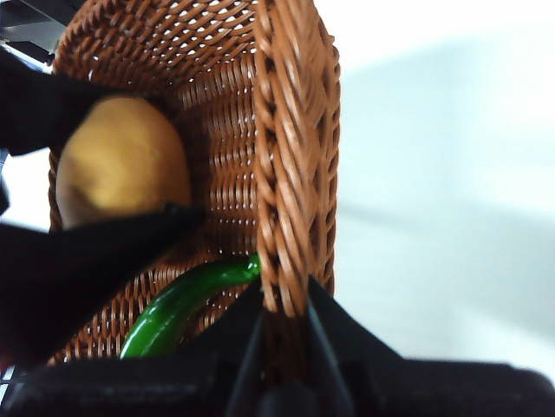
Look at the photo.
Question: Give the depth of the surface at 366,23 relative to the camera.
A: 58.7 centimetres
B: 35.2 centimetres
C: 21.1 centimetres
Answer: B: 35.2 centimetres

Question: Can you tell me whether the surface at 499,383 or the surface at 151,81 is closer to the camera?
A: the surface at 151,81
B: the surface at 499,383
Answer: B: the surface at 499,383

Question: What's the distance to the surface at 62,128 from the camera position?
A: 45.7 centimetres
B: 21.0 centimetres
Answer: B: 21.0 centimetres

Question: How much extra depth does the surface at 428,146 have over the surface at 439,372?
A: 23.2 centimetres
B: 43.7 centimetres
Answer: A: 23.2 centimetres

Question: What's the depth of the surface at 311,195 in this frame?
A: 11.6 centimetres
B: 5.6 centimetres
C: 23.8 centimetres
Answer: A: 11.6 centimetres

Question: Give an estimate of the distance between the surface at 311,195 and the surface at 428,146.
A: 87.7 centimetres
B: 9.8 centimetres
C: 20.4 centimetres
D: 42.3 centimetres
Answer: C: 20.4 centimetres

